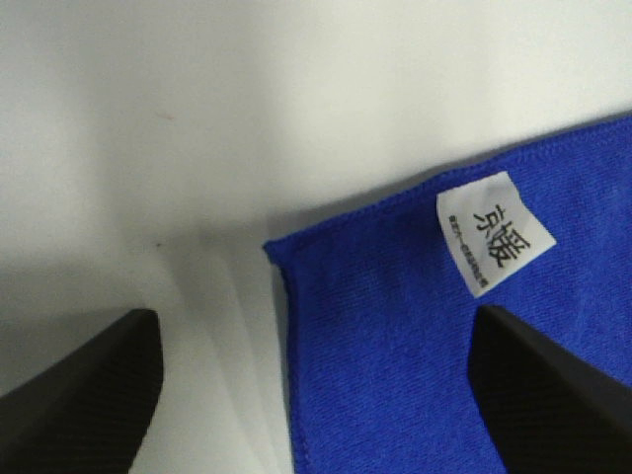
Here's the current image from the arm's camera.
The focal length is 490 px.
Query: How wide does the hand have to open to take the small white tag? Reply in plain English.
Result: My estimate is 0.025 m.
